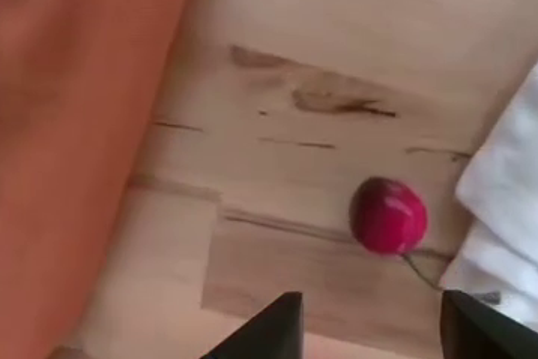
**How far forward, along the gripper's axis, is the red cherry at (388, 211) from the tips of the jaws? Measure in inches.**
1.3in

